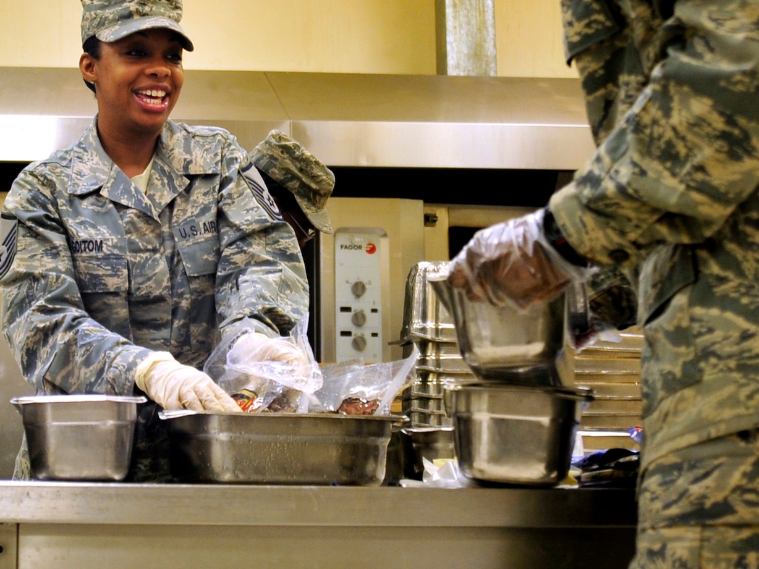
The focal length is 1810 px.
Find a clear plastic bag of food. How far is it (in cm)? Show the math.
Pixel: (266, 369)
Edges: (207, 358), (320, 380)
Size in pixels = √((320 - 207)² + (380 - 358)²) = 115 px
Actual size ≈ 18.6 cm
Depth = focal length × actual size / size in pixels = 1810 × 18.6 / 115 = 292.7 cm
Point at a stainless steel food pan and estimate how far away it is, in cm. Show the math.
Pixel: (279, 448)
Edges: (173, 446), (385, 448)
Size in pixels = √((385 - 173)² + (448 - 446)²) = 212 px
Actual size ≈ 29.8 cm
Depth = focal length × actual size / size in pixels = 1810 × 29.8 / 212 = 254.4 cm
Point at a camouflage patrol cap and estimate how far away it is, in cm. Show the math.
Pixel: (130, 11)
Edges: (81, 11), (180, 11)
Size in pixels = 180 - 81 = 99 px
Actual size ≈ 19.0 cm
Depth = focal length × actual size / size in pixels = 1810 × 19.0 / 99 = 347.4 cm
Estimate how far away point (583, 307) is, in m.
2.564
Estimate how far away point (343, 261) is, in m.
4.636
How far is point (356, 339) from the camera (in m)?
4.569
